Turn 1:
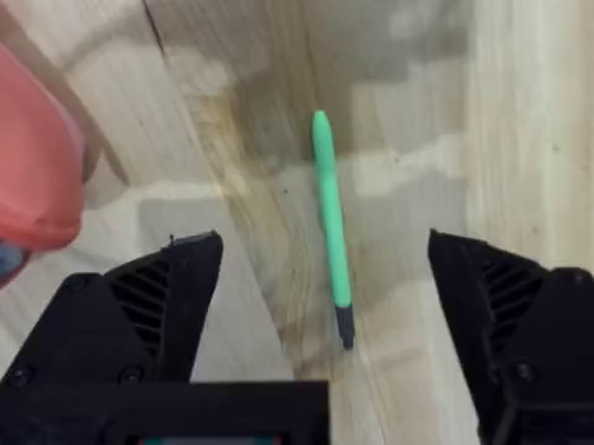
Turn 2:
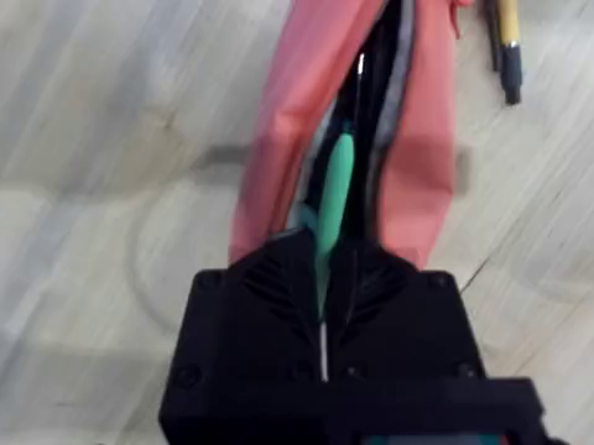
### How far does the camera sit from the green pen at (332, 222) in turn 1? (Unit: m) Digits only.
0.248

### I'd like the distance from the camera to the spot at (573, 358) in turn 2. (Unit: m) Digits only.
0.292

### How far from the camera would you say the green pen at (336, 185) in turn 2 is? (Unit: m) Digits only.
0.191

